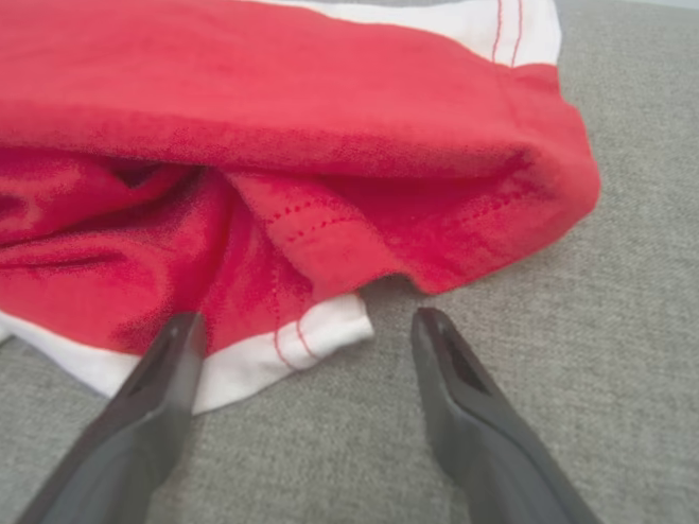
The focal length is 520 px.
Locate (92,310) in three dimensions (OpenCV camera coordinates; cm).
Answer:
(-5.3, 1.0, 10.5)

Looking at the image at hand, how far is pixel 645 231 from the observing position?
0.13m

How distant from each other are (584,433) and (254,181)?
0.08 metres

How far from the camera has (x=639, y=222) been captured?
137 millimetres

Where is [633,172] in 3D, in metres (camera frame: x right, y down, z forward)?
(0.080, -0.025, 0.151)

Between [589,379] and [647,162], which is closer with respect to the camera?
[589,379]

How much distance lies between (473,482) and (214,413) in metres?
0.05

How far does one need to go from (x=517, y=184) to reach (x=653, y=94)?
105 mm

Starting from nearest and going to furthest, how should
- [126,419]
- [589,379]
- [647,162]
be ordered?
1. [126,419]
2. [589,379]
3. [647,162]

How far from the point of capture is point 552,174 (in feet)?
0.35

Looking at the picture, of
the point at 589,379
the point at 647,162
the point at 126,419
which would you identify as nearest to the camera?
the point at 126,419

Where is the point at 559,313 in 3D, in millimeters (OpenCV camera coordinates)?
(47, 11, 117)

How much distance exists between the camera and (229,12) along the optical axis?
13.2 centimetres

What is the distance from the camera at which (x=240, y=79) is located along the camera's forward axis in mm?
111

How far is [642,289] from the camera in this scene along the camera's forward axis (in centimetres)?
12.1

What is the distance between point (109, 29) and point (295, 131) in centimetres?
5.6

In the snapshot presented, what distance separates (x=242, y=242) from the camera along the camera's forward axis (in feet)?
0.38

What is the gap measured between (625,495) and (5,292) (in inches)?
5.06

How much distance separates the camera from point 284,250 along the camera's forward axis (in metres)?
0.10

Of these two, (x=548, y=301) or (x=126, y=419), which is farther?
(x=548, y=301)

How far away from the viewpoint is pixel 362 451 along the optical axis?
0.315 ft

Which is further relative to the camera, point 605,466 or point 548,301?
point 548,301

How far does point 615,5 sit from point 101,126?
23.8 cm
